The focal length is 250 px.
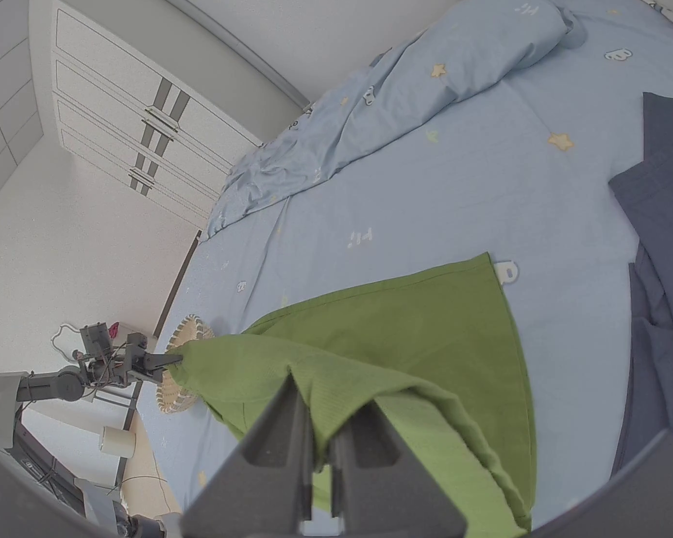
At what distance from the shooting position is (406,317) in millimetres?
303

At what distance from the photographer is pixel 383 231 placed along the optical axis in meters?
0.400

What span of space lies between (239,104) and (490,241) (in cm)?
140.6

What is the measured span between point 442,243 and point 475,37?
418 mm

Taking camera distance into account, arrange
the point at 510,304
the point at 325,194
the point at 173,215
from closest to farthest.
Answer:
the point at 510,304, the point at 325,194, the point at 173,215

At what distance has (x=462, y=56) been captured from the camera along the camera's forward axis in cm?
34.7

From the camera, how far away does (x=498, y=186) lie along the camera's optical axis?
0.950ft

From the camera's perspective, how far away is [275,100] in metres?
1.326

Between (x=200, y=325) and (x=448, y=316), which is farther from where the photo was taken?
(x=200, y=325)

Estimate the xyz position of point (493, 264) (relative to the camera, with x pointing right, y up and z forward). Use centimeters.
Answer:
(17.7, 0.2, 26.2)

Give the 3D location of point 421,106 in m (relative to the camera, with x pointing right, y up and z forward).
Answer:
(0.173, 0.312, 0.424)

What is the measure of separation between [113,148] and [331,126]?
1.935 metres

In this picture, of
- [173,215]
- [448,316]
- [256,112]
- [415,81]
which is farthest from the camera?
[173,215]

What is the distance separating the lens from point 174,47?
84.2 cm

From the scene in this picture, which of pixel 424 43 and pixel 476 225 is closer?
pixel 476 225

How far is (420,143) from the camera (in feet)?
1.401

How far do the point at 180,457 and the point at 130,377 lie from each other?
335mm

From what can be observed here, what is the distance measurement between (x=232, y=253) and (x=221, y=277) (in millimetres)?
95

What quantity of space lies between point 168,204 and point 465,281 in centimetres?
253.9

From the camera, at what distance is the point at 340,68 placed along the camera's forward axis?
121.7 centimetres

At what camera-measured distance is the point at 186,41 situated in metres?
0.891

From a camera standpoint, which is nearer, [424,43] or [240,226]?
[424,43]

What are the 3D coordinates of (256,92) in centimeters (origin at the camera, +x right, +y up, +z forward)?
(-46.3, 103.9, 122.2)
